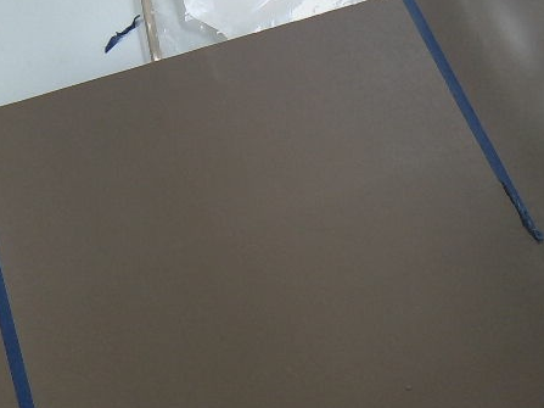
The camera sees point [385, 10] at a depth of 51.8 cm.
Point [325, 117] appears at a camera distance of 47.8 cm.
The scene depth at point [65, 356] is 40.2 cm.
Looking through the camera, point [416, 212] is about 45.4 cm away.
From the lens, point [46, 383] is about 39.5 cm away.
The depth of point [357, 344] is 41.6 cm.
Looking through the camera, point [31, 251] is about 42.6 cm away.
